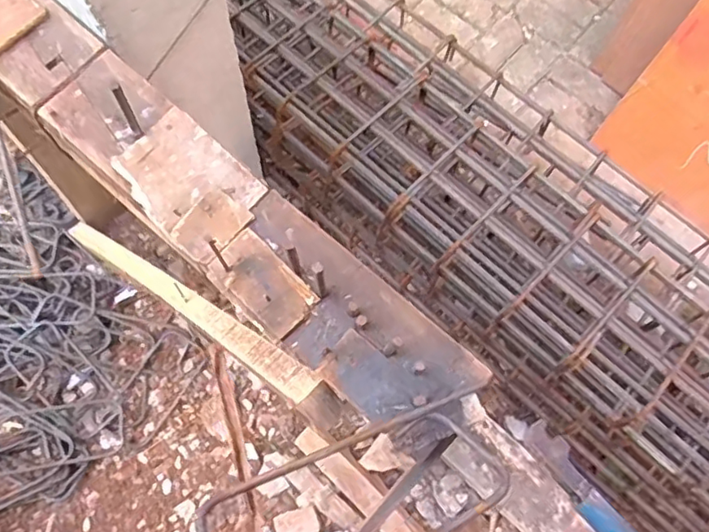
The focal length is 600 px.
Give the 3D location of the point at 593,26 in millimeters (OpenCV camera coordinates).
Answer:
(772, -775, 1936)

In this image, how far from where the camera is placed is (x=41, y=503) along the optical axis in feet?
4.08

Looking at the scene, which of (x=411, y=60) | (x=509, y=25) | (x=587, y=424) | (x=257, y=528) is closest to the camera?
(x=587, y=424)

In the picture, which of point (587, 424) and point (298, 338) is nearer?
point (298, 338)

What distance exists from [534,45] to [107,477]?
173.1cm

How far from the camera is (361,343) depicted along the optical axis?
62.2cm

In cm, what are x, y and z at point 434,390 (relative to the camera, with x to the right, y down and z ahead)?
(8.1, 12.6, 60.9)

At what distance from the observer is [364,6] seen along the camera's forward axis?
1565mm

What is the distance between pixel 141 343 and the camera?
4.642 feet

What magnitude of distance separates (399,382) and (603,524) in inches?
8.63

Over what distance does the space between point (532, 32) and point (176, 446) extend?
64.46 inches

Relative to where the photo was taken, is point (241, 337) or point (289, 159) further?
point (289, 159)

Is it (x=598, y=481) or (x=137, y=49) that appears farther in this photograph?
(x=598, y=481)

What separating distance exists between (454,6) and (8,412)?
1720 mm

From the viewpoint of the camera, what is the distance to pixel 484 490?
4.211ft

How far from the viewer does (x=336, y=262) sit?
0.65 metres

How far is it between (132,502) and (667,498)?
105.8cm

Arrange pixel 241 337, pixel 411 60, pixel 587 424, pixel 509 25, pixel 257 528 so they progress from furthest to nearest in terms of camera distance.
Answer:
pixel 509 25 → pixel 411 60 → pixel 257 528 → pixel 587 424 → pixel 241 337

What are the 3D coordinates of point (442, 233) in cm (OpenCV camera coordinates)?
(17.1, -6.2, 116.2)

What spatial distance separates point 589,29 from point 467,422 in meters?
1.75

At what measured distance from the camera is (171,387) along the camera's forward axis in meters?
1.39

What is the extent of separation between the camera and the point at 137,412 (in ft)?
4.45

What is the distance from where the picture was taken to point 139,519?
1.26 m
